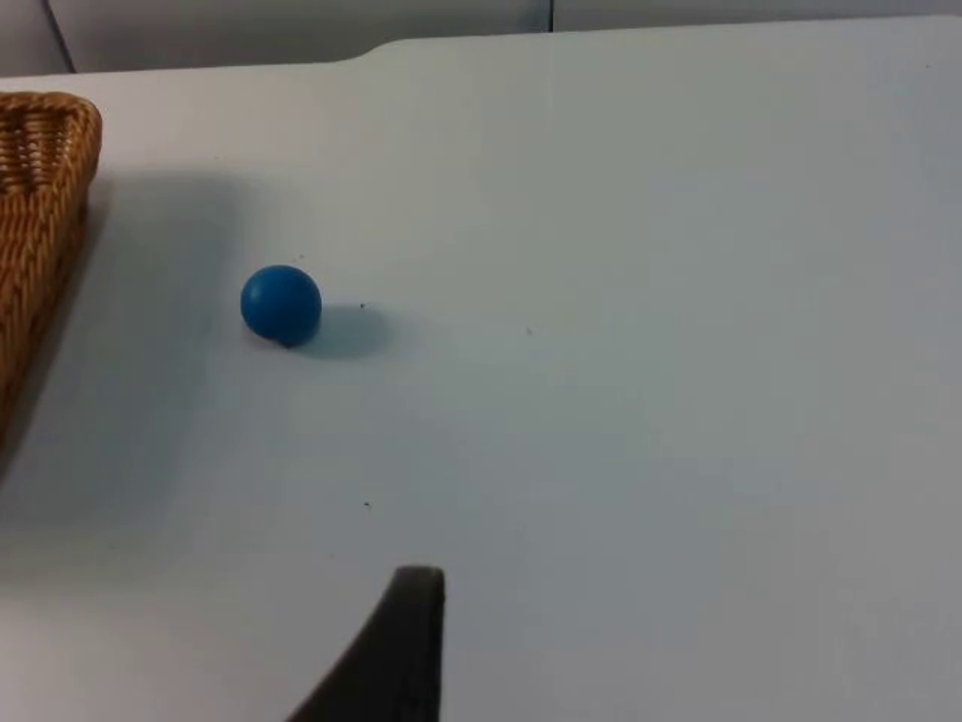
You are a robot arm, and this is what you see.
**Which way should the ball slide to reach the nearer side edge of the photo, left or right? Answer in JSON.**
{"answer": "left"}

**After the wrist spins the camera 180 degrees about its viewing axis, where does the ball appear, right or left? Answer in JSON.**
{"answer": "right"}

